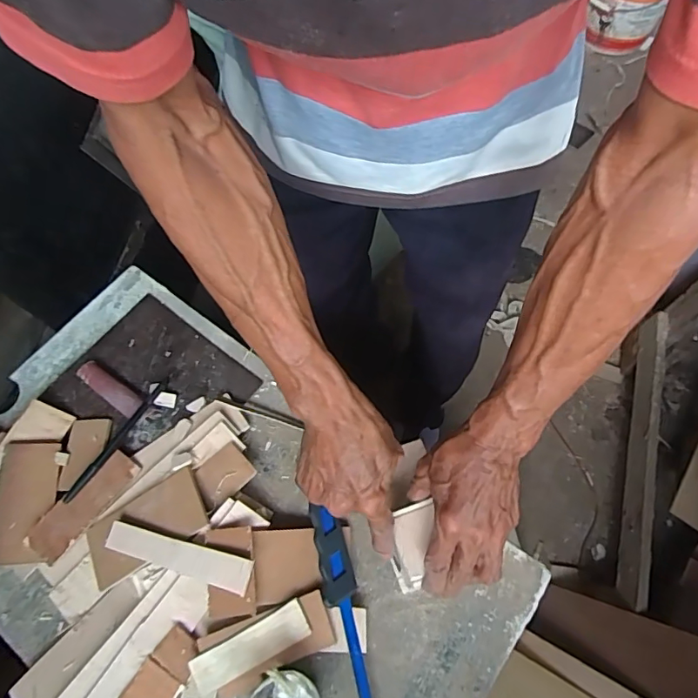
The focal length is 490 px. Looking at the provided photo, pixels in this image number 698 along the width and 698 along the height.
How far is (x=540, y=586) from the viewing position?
0.45 meters

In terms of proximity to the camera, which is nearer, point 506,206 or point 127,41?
point 127,41

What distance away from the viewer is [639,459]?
0.91m

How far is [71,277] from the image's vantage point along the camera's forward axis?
81.4 centimetres

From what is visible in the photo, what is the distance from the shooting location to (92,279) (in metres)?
0.87

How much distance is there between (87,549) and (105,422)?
0.12 metres

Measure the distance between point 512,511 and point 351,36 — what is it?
0.35 m

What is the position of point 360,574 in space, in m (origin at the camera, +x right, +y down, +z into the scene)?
(0.011, 0.210, 0.456)

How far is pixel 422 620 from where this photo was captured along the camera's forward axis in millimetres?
440

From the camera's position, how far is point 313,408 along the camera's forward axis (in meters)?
0.36

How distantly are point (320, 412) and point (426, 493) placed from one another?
0.466ft

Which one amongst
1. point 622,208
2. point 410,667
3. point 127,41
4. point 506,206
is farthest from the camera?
point 506,206

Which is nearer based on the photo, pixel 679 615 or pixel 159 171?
pixel 159 171

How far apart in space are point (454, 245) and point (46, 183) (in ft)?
1.98

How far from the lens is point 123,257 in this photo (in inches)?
37.16

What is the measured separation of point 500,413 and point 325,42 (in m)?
0.27

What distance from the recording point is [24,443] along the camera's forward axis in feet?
1.59

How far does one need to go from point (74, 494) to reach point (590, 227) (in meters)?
0.49

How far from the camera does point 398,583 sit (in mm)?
451

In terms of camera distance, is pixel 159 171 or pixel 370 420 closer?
pixel 159 171

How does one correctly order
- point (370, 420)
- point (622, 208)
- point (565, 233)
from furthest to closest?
point (370, 420) → point (565, 233) → point (622, 208)

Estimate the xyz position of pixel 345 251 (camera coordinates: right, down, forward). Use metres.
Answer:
(-0.005, -0.127, 0.635)

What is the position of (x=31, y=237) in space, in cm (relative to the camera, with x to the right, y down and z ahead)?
(-45.6, -16.1, 70.7)
